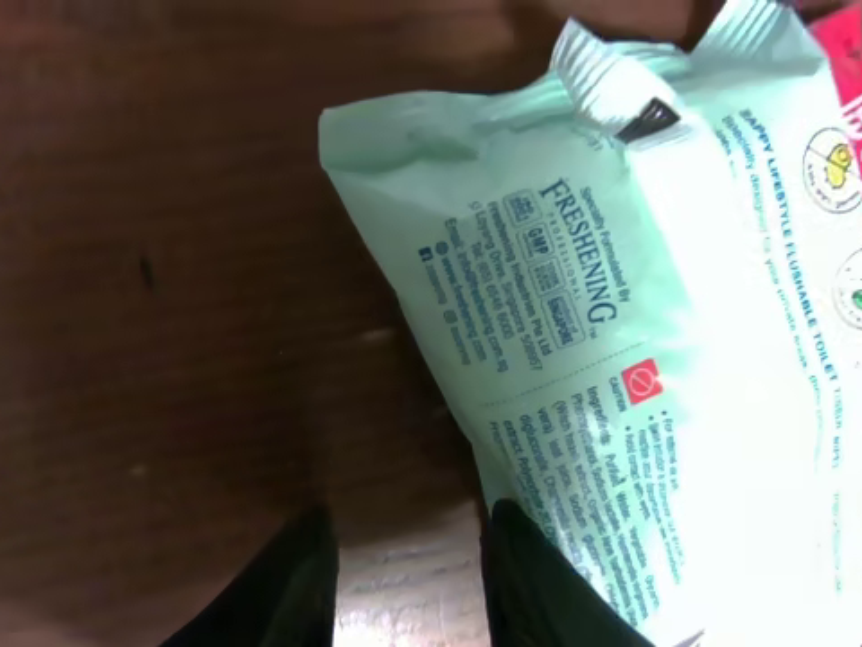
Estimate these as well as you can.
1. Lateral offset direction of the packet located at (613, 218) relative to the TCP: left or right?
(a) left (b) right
b
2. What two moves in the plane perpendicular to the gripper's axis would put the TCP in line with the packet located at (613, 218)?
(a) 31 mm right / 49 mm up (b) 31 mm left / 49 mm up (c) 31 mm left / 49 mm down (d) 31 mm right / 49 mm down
a
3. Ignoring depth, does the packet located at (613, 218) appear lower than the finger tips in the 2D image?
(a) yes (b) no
b
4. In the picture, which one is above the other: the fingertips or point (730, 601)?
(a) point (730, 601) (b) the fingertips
b
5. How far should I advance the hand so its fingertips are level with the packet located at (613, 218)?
12 mm
